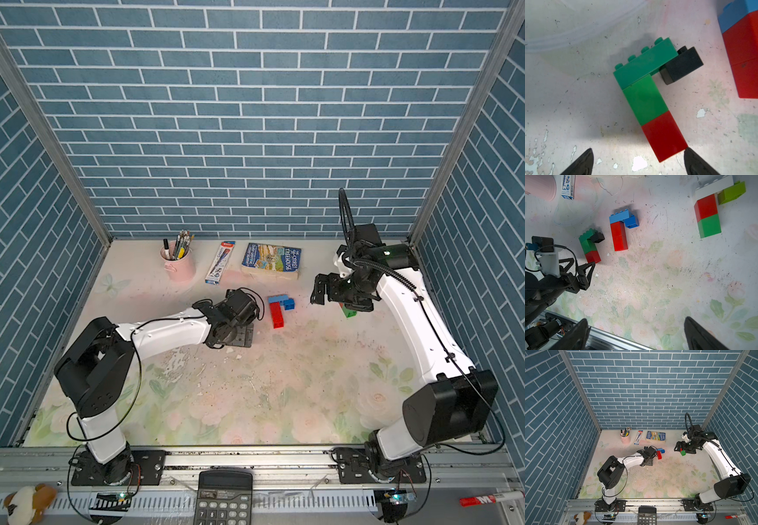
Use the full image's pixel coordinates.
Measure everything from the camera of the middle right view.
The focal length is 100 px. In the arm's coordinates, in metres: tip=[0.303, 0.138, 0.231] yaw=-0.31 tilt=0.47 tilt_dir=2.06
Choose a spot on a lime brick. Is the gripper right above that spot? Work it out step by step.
Lime brick: at (731, 193)
Going straight down, the gripper lands at: (659, 273)
Offset right in the image ≈ 0.138 m
Offset up in the image ≈ 0.170 m
Image right, in the arm's axes = (cos(yaw), sin(yaw)) = (cos(-0.31), sin(-0.31)) = (0.952, -0.305)
Image up, in the arm's axes = (-sin(yaw), cos(yaw)) = (0.305, 0.952)
Move = offset right × image right + offset up × image up = 0.138 × (0.952, -0.305) + 0.170 × (0.305, 0.952) = (0.183, 0.120) m
Goal = tip + move = (0.303, 0.138) + (0.183, 0.120) = (0.486, 0.258) m
Distance to move = √(0.183² + 0.120²) = 0.219 m
Lined up (within 0.02 m)? 0.219 ≥ 0.02, so no
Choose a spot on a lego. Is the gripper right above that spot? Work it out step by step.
Lego: at (618, 233)
Going straight down, the gripper lands at: (659, 273)
Offset right in the image ≈ -0.118 m
Offset up in the image ≈ 0.109 m
Image right, in the arm's axes = (cos(yaw), sin(yaw)) = (cos(-0.31), sin(-0.31)) = (0.952, -0.305)
Image up, in the arm's axes = (-sin(yaw), cos(yaw)) = (0.305, 0.952)
Move = offset right × image right + offset up × image up = -0.118 × (0.952, -0.305) + 0.109 × (0.305, 0.952) = (-0.079, 0.140) m
Goal = tip + move = (0.303, 0.138) + (-0.079, 0.140) = (0.224, 0.278) m
Distance to move = √((-0.079)² + 0.140²) = 0.161 m
Lined up (within 0.02 m)? 0.161 ≥ 0.02, so no
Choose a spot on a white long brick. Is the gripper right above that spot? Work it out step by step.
White long brick: at (713, 188)
Going straight down, the gripper lands at: (659, 273)
Offset right in the image ≈ 0.106 m
Offset up in the image ≈ 0.184 m
Image right, in the arm's axes = (cos(yaw), sin(yaw)) = (cos(-0.31), sin(-0.31)) = (0.952, -0.305)
Image up, in the arm's axes = (-sin(yaw), cos(yaw)) = (0.305, 0.952)
Move = offset right × image right + offset up × image up = 0.106 × (0.952, -0.305) + 0.184 × (0.305, 0.952) = (0.157, 0.143) m
Goal = tip + move = (0.303, 0.138) + (0.157, 0.143) = (0.460, 0.281) m
Distance to move = √(0.157² + 0.143²) = 0.212 m
Lined up (within 0.02 m)? 0.212 ≥ 0.02, so no
